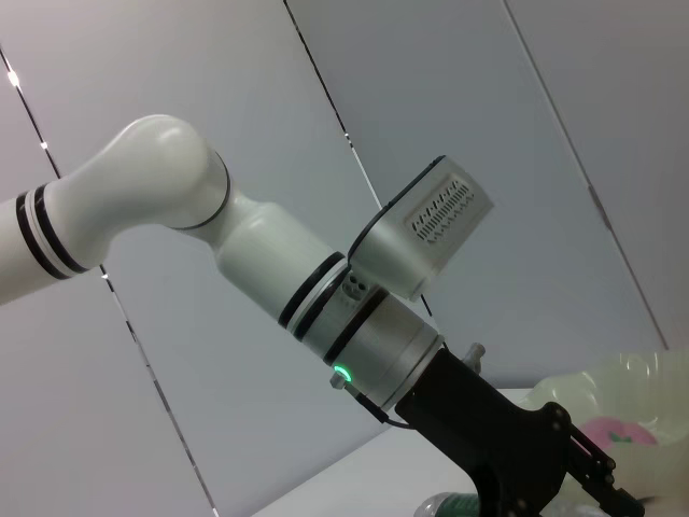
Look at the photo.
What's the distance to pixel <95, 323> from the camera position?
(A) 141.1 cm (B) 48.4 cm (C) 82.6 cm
(C)
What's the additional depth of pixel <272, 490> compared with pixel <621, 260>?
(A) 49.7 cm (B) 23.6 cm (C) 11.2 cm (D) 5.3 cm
(B)
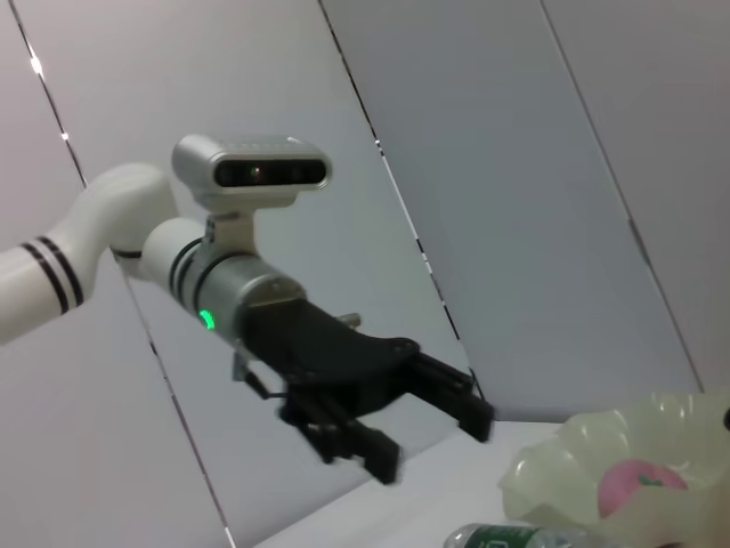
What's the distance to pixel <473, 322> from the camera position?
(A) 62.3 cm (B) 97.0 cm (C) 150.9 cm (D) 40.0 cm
(B)
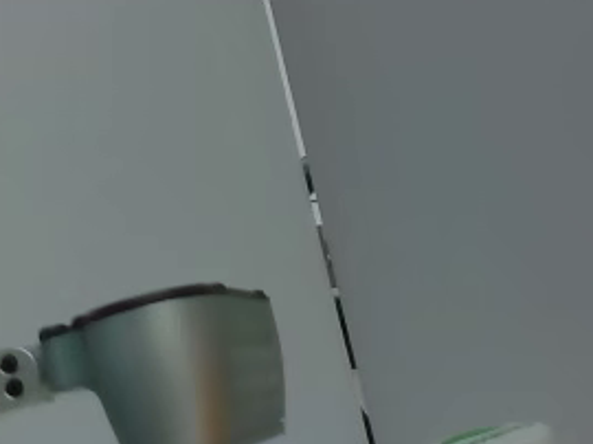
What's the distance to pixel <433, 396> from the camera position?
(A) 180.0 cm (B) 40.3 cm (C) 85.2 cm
(C)
